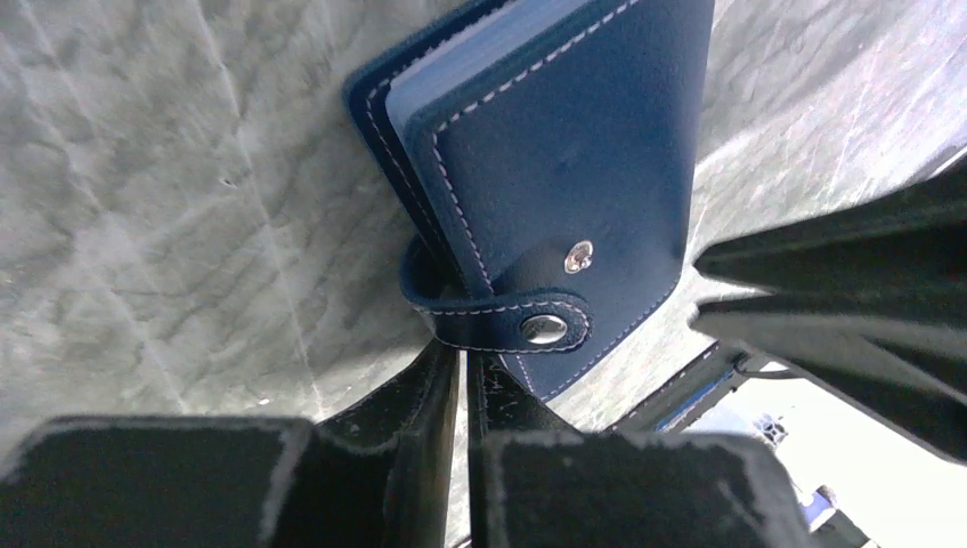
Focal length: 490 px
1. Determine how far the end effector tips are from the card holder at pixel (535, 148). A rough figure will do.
8 cm
